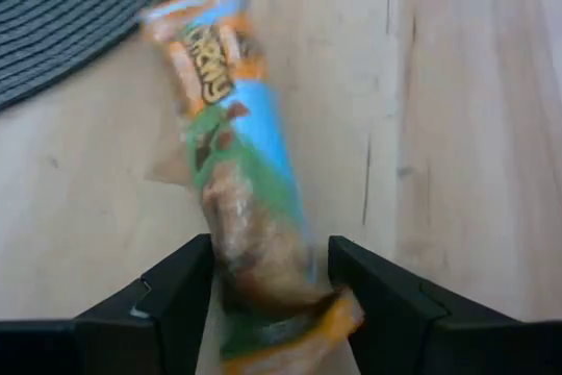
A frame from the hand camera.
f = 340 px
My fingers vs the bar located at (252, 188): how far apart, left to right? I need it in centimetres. 0.6 centimeters left
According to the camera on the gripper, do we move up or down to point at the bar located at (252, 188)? up
